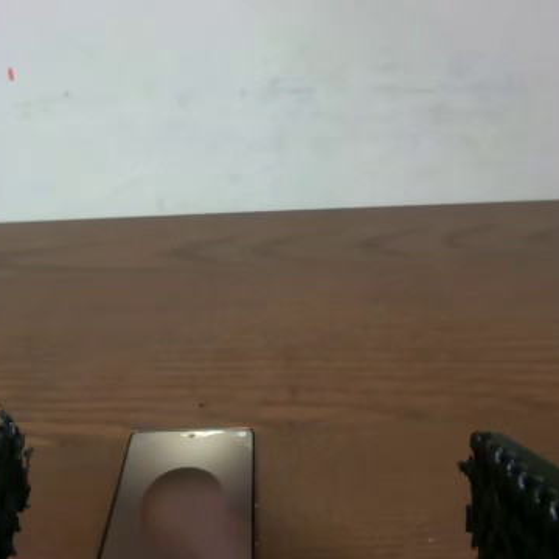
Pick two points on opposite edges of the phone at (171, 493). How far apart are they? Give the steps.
Actual span ≈ 7.8 cm
Opposite edges: (115, 493), (255, 493)
Span in the image = 255 - 115 = 140 px
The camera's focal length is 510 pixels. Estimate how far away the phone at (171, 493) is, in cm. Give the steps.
Distance from the camera = focal length * actual span / span in the image = 510 * 7.8 / 140 = 28.4 cm
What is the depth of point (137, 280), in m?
0.481
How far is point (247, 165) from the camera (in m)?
0.596
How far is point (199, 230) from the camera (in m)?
0.577
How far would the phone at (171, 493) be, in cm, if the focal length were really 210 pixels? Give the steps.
Distance from the camera = focal length * actual span / span in the image = 210 * 7.8 / 140 = 11.7 cm
